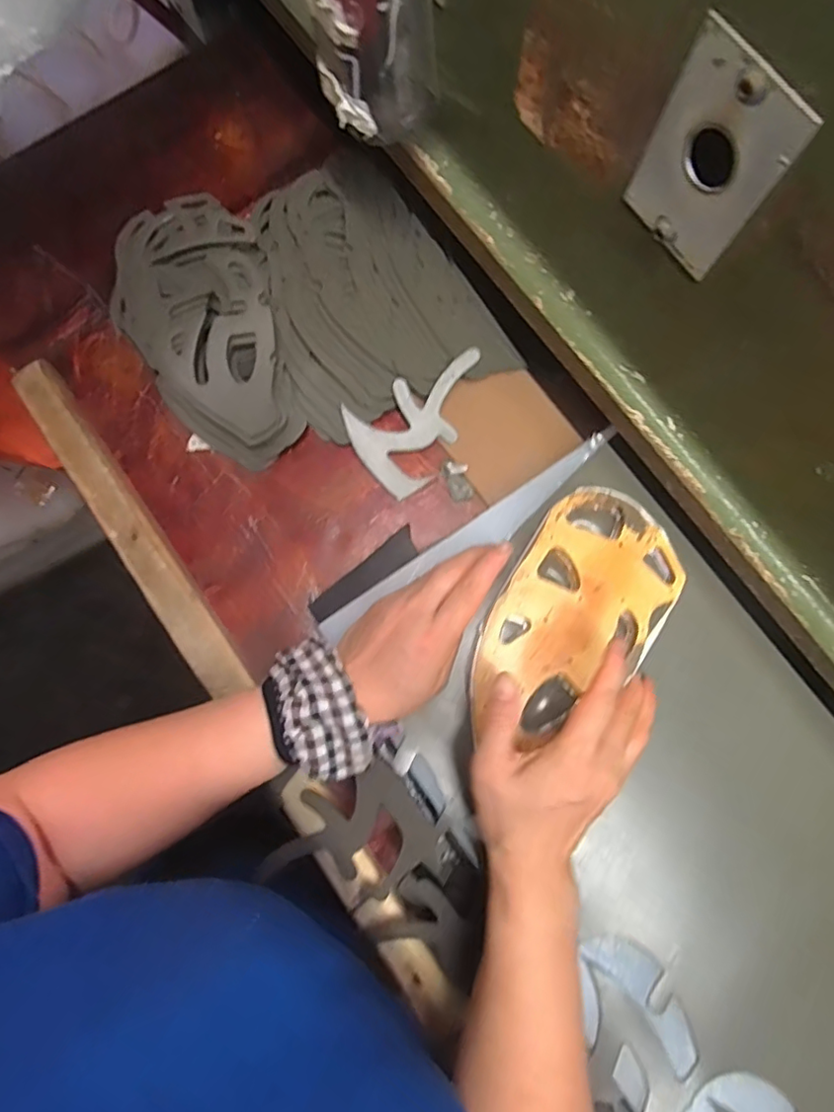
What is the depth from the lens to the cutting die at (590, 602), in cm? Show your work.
Opposite edges: (621, 493), (474, 740)
Physical span across the line of sight ≈ 19.9 cm
Span in pixels = sqrt((621 - 474)^2 + (740 - 493)^2) = 287 px
Focal length ≈ 570 px
Distance from the camera = focal length * physical span / span in pixels = 570 * 19.9 / 287 = 39.5 cm
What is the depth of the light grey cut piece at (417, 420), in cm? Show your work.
Opposite edges: (343, 424), (480, 357)
Physical span across the line of sight ≈ 12.8 cm
Span in pixels = sqrt((480 - 343)^2 + (424 - 357)^2) = 153 px
Distance from the camera = focal length * physical span / span in pixels = 570 * 12.8 / 153 = 47.7 cm
